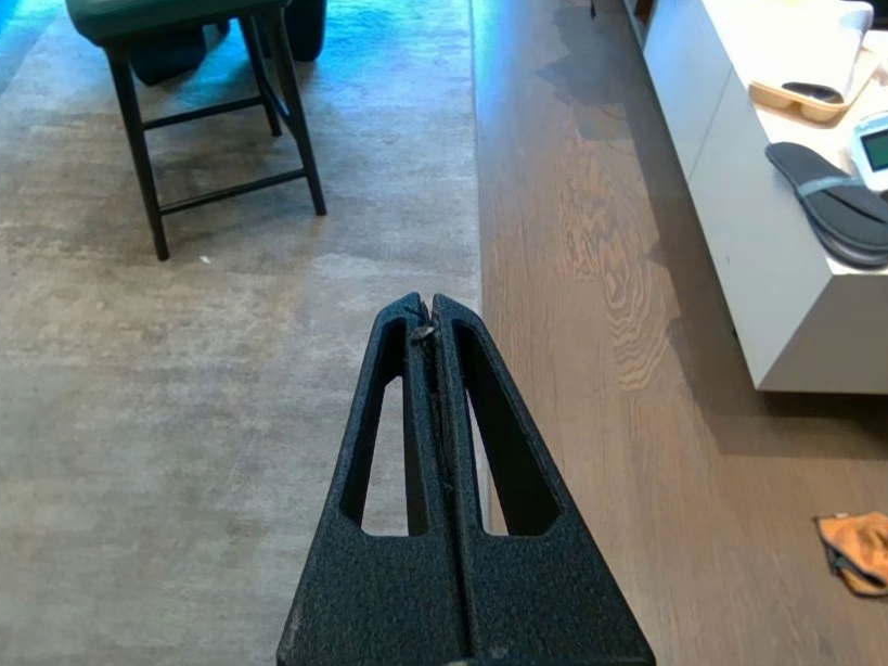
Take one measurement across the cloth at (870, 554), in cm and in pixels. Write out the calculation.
Actual size ~ 13.6 cm
Endpoints: (869, 513), (872, 597)
Size in pixels = sqrt((872 - 869)**2 + (597 - 513)**2) = 84 px
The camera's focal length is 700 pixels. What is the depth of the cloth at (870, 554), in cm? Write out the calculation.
Distance from the camera = focal length * actual size / size in pixels = 700 * 13.6 / 84 = 113.3 cm
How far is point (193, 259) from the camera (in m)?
1.683
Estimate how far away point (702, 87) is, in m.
1.550
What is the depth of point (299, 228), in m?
1.733
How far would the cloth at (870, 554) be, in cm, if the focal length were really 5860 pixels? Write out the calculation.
Distance from the camera = focal length * actual size / size in pixels = 5860 * 13.6 / 84 = 948.8 cm
